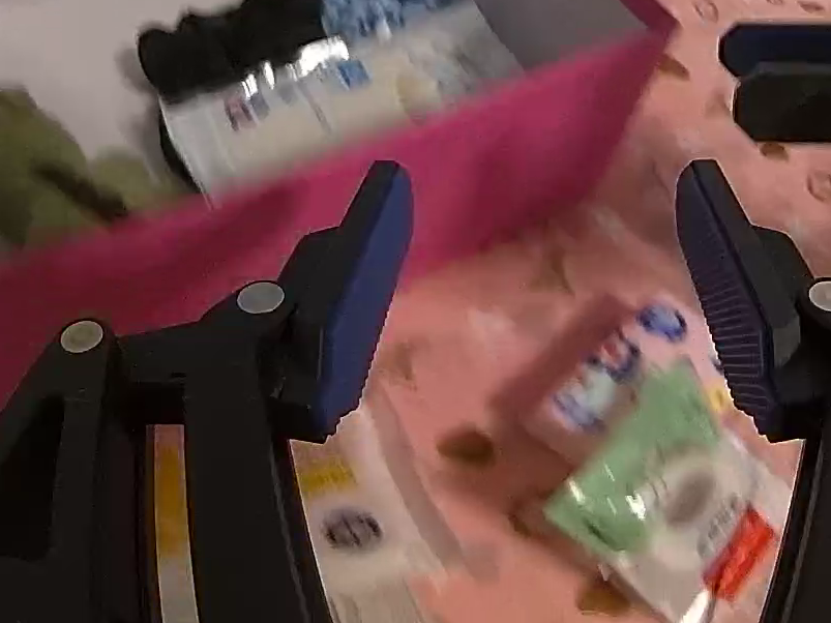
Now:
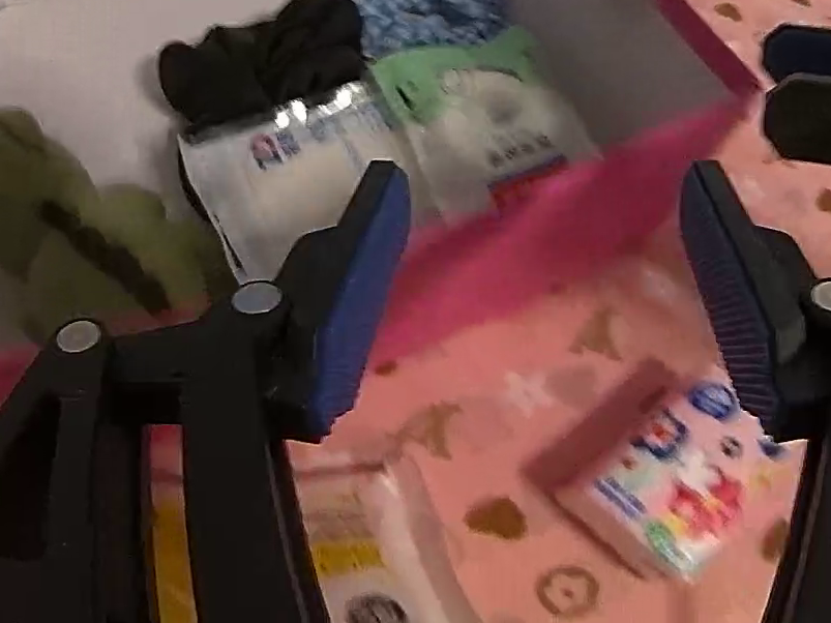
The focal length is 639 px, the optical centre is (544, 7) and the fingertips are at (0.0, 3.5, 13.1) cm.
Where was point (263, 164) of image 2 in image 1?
[237, 125]
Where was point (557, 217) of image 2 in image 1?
[510, 169]
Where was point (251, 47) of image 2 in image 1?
[221, 29]
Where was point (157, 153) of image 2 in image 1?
[141, 130]
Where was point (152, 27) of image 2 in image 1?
[129, 14]
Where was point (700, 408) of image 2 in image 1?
[651, 329]
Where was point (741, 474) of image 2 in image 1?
[693, 389]
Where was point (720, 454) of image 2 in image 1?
[673, 372]
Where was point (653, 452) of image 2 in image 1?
[608, 373]
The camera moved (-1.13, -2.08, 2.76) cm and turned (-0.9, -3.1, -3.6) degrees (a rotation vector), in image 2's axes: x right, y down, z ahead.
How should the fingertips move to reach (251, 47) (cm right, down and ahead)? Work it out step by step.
Match in image 1: (221, 29)
Lens distortion: too large to triangulate
Depth by eye ≈ 24.6 cm
Right of the camera ≈ -12.2 cm
Down from the camera ≈ 1.6 cm
Offset = (right, down, depth) - fingertips = (-12.2, 1.6, 24.6) - (0.0, 3.5, 13.1) = (-12.2, -1.9, 11.5) cm
Between the fingers? no
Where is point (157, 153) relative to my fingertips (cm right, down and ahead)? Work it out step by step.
Match in image 1: (141, 130)
Lens distortion: too large to triangulate
Depth by eye ≈ 23.4 cm
Right of the camera ≈ -16.7 cm
Down from the camera ≈ 6.3 cm
Offset = (right, down, depth) - fingertips = (-16.7, 6.3, 23.4) - (0.0, 3.5, 13.1) = (-16.7, 2.8, 10.3) cm
Between the fingers? no
